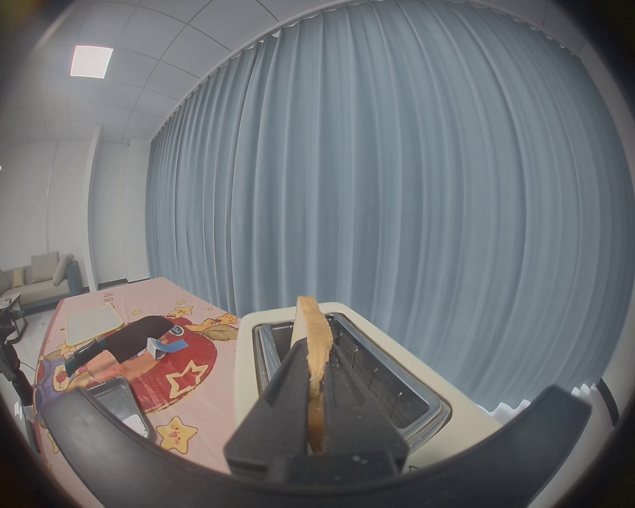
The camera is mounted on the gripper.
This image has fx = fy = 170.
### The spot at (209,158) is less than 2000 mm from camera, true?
yes

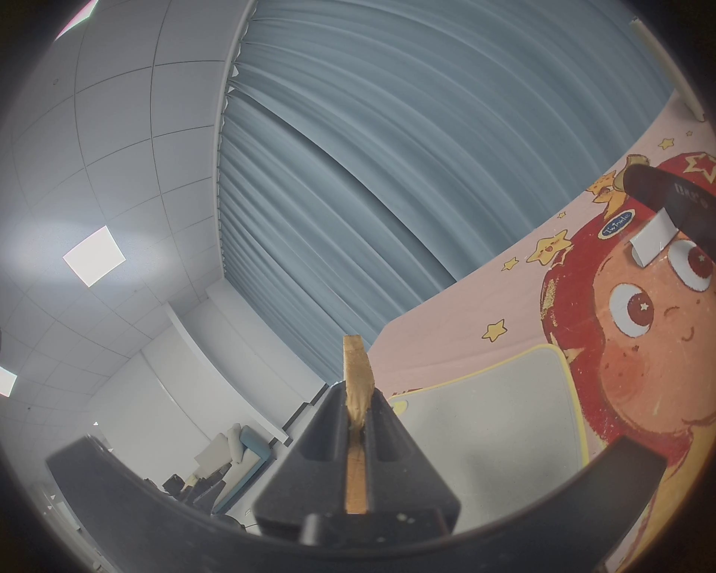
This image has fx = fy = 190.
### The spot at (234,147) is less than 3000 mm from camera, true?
yes

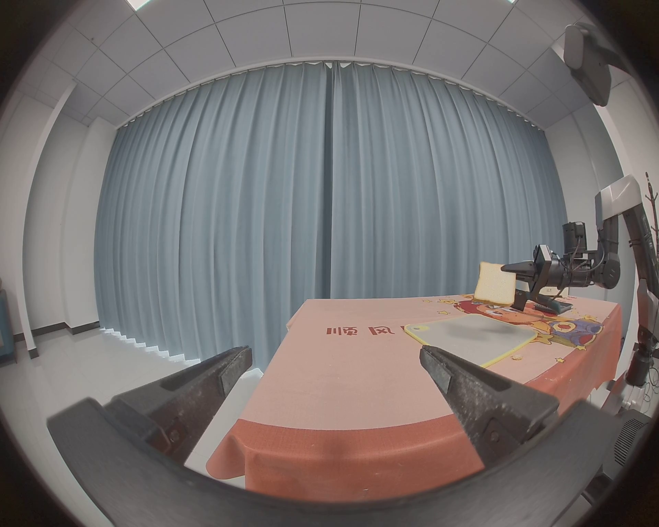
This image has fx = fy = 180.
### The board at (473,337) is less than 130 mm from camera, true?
no

